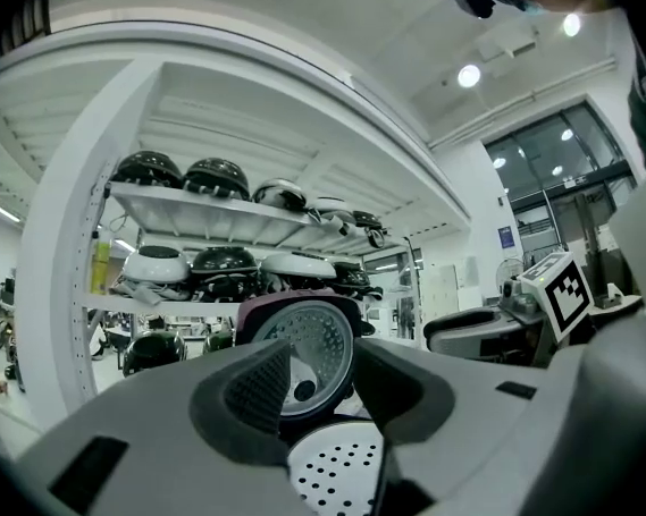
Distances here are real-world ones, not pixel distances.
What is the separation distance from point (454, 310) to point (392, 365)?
14.313 ft

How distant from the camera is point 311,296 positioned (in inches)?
11.59

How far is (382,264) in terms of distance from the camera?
5.74 m

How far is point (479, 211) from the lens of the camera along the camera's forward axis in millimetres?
2982

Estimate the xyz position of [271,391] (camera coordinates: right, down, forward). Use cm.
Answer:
(-3.2, 8.5, 9.0)

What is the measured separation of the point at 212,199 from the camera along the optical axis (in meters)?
0.59

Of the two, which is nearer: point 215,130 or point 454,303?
point 215,130

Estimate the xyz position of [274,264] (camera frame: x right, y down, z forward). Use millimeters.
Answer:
(-233, 33, 801)

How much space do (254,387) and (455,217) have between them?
3708mm

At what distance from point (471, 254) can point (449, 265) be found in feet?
1.93

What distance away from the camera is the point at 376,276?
5.85 m

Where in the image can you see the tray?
(336,484)

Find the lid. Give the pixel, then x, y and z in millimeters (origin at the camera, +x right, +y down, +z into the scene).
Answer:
[302,347], at (-37, 166, 295)

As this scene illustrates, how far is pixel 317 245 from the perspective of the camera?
4.646ft

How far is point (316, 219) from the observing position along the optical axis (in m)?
0.84

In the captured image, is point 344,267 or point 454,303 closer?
point 344,267

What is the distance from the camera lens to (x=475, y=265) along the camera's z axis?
3.04 metres

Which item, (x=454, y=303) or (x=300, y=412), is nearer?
(x=300, y=412)

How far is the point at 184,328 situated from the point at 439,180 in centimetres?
640.0
